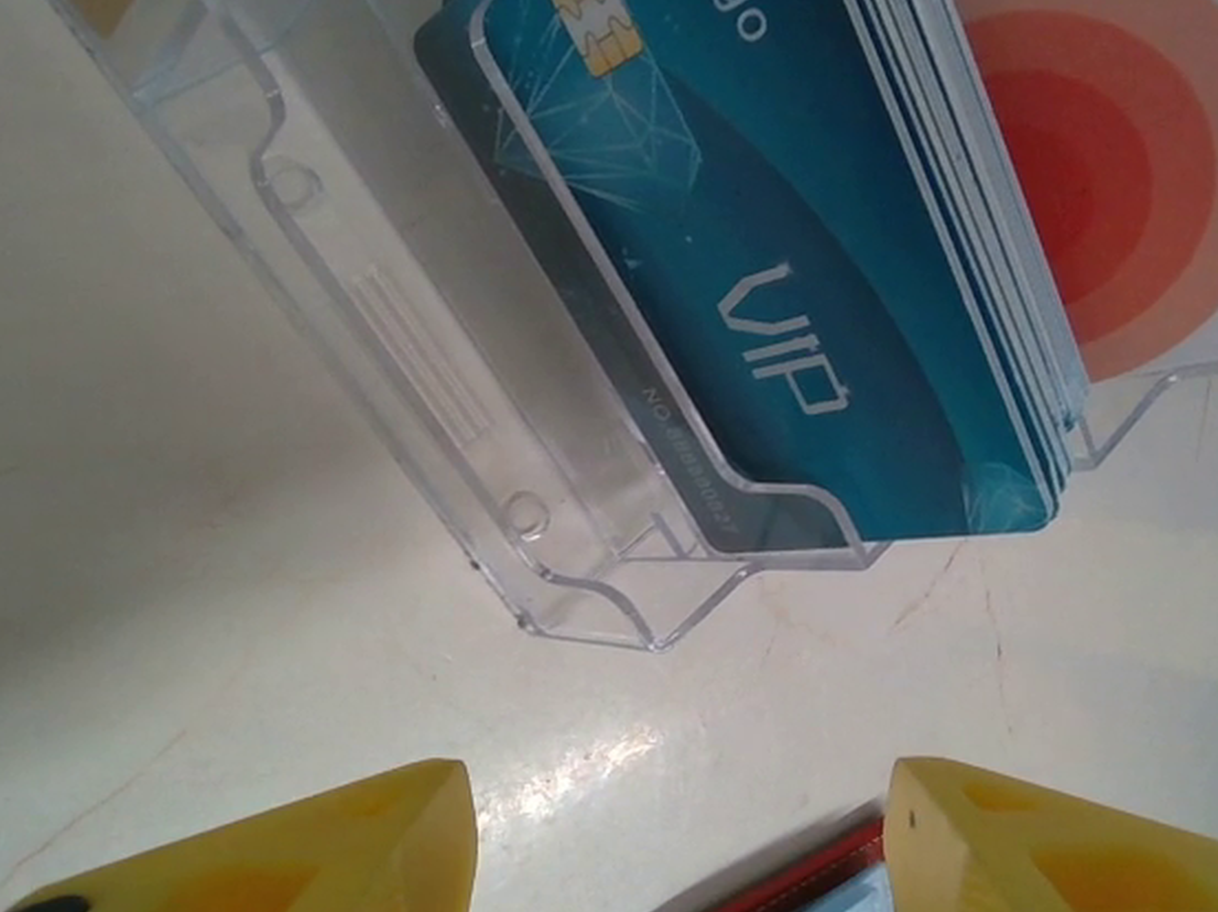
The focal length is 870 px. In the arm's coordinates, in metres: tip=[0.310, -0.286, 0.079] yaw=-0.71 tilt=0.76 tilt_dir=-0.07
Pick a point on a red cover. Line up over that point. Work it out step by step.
Red cover: at (824, 871)
Going straight down, the gripper lands at: (455, 686)
Gap right in the picture ≈ 0.084 m
Gap up in the picture ≈ -0.056 m
Picture right, in the arm's axes = (cos(yaw), sin(yaw)) = (cos(-0.71), sin(-0.71)) = (0.758, -0.652)
Picture up, in the arm's axes = (-sin(yaw), cos(yaw)) = (0.652, 0.758)
Move = gap right × picture right + gap up × picture up = 0.084 × (0.758, -0.652) + (-0.056) × (0.652, 0.758) = (0.027, -0.097) m
Goal = tip + move = (0.310, -0.286) + (0.027, -0.097) = (0.337, -0.383) m
Distance to move = √(0.027² + (-0.097)²) = 0.101 m
Already lined up (within 0.02 m)? 0.101 ≥ 0.02, so no
